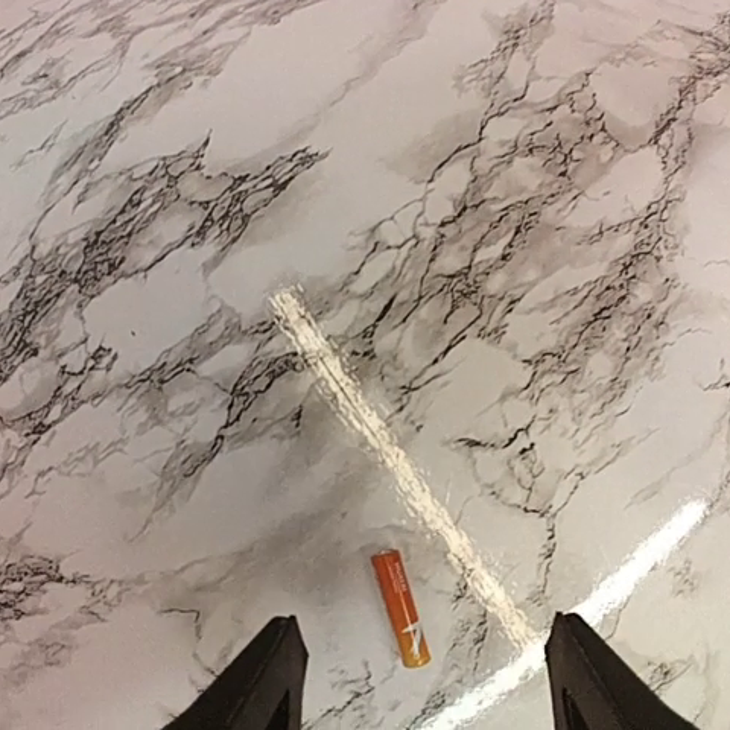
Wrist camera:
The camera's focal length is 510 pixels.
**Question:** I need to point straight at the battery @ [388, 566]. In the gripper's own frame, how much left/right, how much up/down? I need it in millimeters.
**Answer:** left by 12 mm, down by 41 mm

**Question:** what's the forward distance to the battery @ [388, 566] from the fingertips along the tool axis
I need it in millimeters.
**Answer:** about 63 mm

